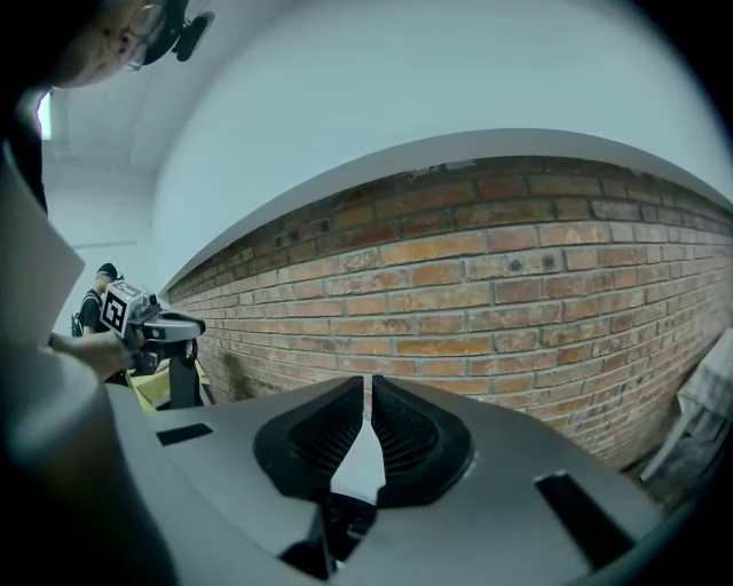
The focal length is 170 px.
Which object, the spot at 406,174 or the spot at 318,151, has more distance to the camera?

the spot at 406,174

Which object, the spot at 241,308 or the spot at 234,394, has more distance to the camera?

the spot at 234,394

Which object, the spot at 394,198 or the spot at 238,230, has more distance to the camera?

the spot at 238,230

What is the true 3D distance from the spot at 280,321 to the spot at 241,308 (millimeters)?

approximately 273 mm

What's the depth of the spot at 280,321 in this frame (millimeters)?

approximately 587 mm

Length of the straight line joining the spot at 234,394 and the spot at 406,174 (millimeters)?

approximately 1511 mm

